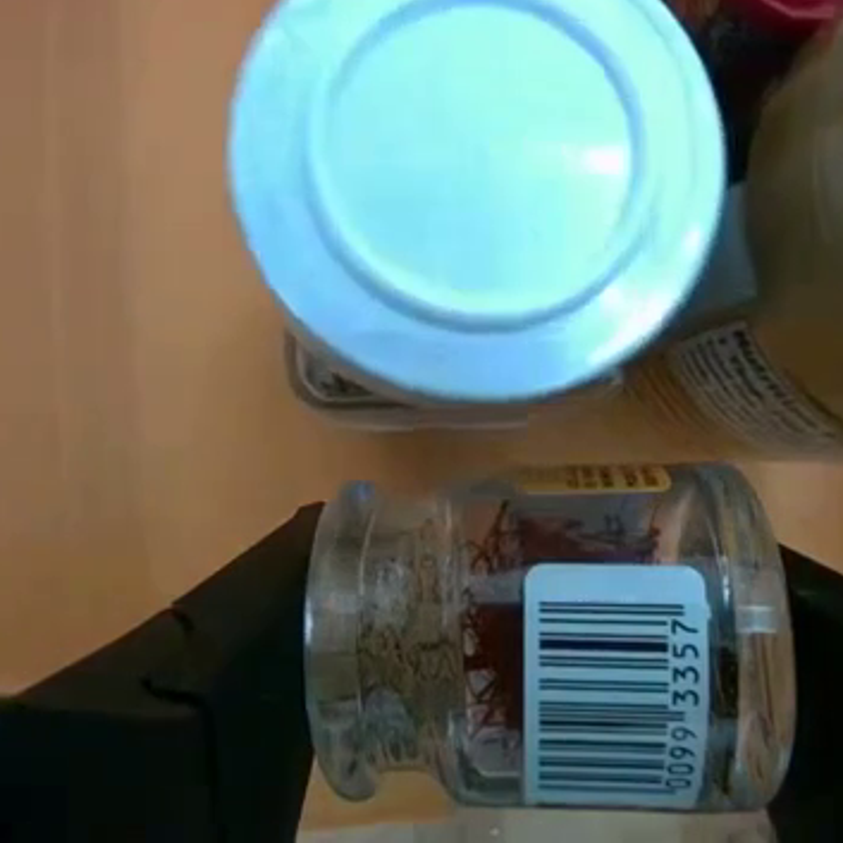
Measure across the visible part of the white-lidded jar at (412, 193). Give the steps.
Actual span ~ 4.7 cm
Edge pixels: (230, 193), (724, 193)
Apparent span = 724 - 230 = 494 px
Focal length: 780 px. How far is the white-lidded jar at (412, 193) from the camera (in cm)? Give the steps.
Distance from the camera = focal length * actual span / apparent span = 780 * 4.7 / 494 = 7.4 cm
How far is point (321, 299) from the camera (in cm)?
7.2
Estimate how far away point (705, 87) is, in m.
0.074
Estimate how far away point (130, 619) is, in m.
0.173
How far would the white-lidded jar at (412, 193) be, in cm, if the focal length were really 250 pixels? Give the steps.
Distance from the camera = focal length * actual span / apparent span = 250 * 4.7 / 494 = 2.4 cm
